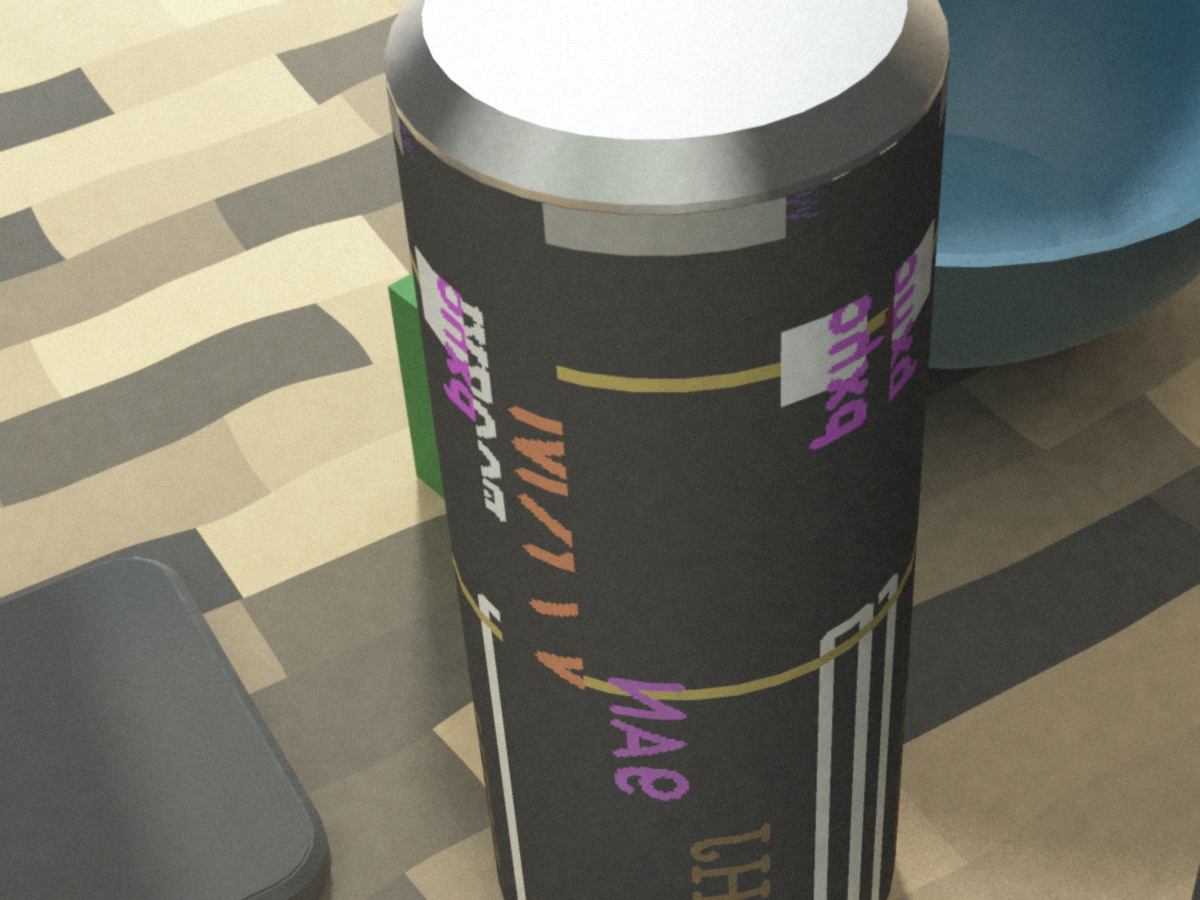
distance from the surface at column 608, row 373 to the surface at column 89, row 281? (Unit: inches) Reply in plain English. In the real scene, the surface at column 608, row 373 and the surface at column 89, row 281 are separated by 8.6 in, point to point.
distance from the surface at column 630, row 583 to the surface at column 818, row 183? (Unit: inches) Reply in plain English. In the real scene, the surface at column 630, row 583 and the surface at column 818, row 183 are separated by 2.0 in, point to point.
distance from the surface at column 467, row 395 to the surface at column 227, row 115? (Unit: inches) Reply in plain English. In the real scene, the surface at column 467, row 395 and the surface at column 227, row 115 are separated by 9.3 in, point to point.
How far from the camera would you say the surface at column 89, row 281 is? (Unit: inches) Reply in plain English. The picture puts the surface at column 89, row 281 at a depth of 15.5 in.
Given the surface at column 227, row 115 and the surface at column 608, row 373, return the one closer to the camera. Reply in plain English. Out of the surface at column 227, row 115 and the surface at column 608, row 373, closest to the camera is the surface at column 608, row 373.
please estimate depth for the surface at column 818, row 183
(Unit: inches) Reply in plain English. The distance between the lens and the surface at column 818, row 183 is 7.3 in.
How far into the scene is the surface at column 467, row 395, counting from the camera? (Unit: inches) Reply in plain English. Along the camera's viewing axis, the surface at column 467, row 395 is 8.3 in out.
